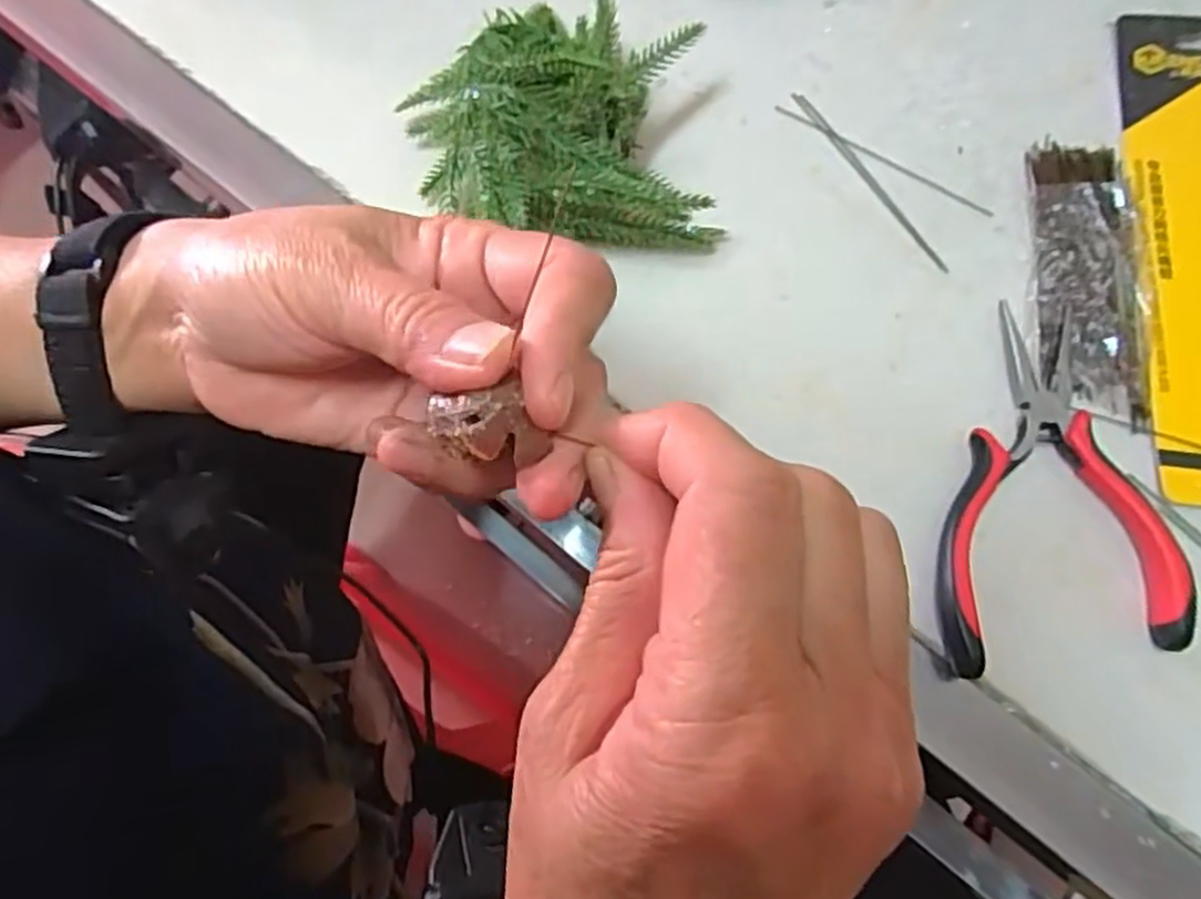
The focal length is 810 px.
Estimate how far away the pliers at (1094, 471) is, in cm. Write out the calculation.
Edges: (1001, 303), (1183, 649)
Physical span across the line of sight ≈ 13.9 cm
Apparent span = √((1183 − 1001)² + (649 − 303)²) = 391 px
Distance from the camera = focal length × physical span ÷ apparent span = 810 × 13.9 ÷ 391 = 28.8 cm
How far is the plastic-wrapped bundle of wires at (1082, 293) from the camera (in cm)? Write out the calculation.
Edges: (1073, 147), (1095, 413)
Physical span across the line of sight ≈ 10.4 cm
Apparent span = √((1095 − 1073)² + (413 − 147)²) = 267 px
Distance from the camera = focal length × physical span ÷ apparent span = 810 × 10.4 ÷ 267 = 31.6 cm
